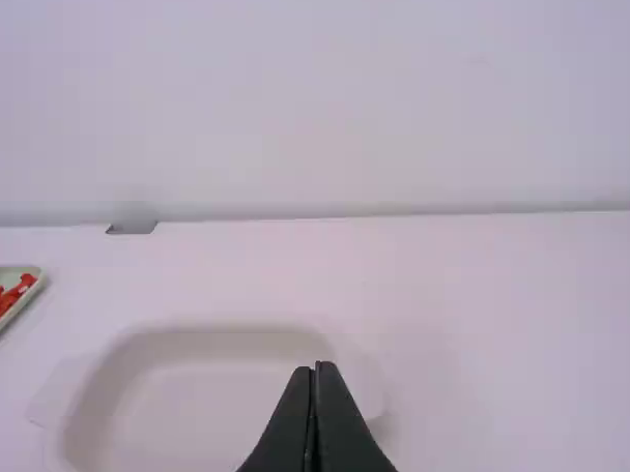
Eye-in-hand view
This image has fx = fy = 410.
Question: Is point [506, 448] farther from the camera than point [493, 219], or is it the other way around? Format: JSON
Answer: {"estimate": "point [493, 219]"}

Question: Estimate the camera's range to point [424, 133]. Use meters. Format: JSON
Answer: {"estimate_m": 0.551}

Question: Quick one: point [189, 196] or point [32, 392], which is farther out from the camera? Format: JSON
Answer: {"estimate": "point [189, 196]"}

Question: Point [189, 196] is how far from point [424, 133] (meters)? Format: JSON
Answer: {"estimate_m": 0.341}

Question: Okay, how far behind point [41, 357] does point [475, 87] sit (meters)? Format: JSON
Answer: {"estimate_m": 0.168}

